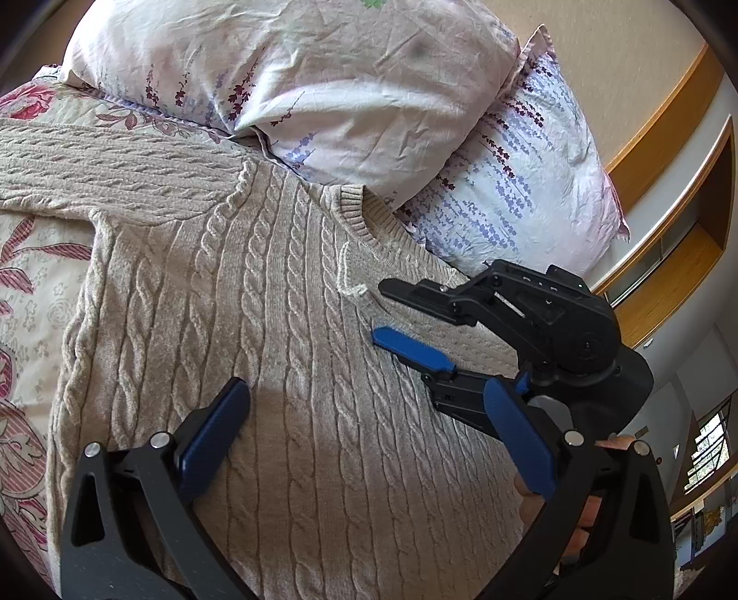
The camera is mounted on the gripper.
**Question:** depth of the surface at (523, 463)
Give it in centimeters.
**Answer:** 6.6cm or so.

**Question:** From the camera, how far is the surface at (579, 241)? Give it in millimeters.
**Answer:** Maybe 361mm.

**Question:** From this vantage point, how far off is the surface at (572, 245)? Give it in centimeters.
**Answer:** It's 36.3cm away.

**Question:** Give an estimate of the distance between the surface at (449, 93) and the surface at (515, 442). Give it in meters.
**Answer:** Estimated: 0.294m.

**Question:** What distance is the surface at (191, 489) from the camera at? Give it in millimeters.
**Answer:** The depth is 52mm.

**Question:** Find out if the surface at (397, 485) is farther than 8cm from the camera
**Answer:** yep

